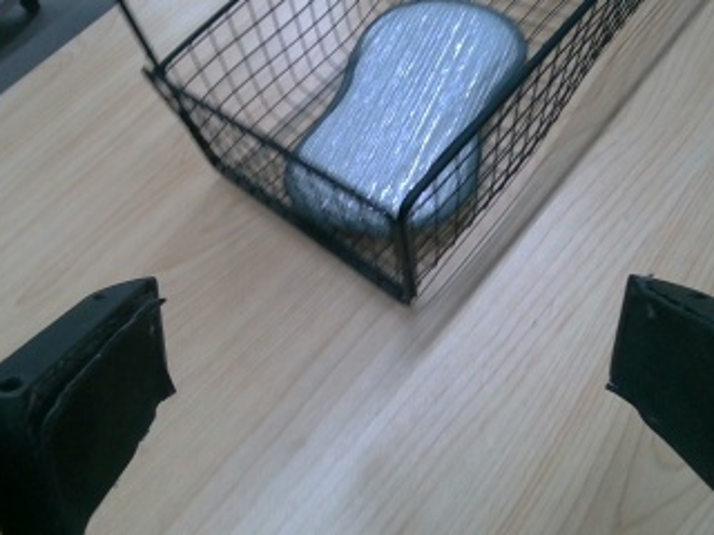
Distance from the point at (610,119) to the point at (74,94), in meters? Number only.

0.355

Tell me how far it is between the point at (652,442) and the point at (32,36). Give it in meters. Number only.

1.819

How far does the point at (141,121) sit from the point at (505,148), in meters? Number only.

0.234

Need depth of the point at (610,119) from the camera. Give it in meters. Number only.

0.258

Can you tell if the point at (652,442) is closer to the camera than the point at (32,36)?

Yes.

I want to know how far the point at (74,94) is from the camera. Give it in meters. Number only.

0.344

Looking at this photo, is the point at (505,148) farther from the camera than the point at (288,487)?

Yes.

